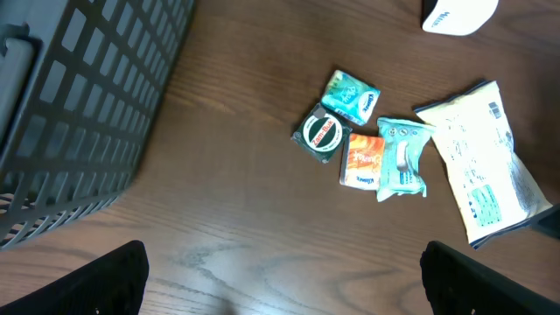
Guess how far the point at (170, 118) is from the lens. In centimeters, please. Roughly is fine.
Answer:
41 cm
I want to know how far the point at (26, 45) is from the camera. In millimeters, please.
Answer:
151 mm
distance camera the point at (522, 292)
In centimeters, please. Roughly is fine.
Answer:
6 cm
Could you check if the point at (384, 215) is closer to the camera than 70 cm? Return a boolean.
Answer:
true
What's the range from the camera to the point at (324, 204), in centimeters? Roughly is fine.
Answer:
42 cm
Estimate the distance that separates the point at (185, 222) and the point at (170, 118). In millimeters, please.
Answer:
152 mm
